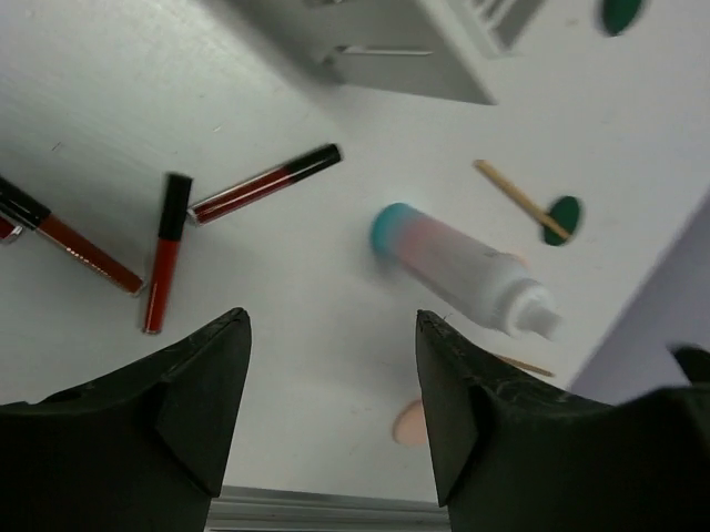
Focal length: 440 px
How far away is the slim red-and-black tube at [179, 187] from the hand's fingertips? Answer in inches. 5.9
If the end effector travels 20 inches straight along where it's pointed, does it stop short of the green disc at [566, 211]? no
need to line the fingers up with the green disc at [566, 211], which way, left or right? right
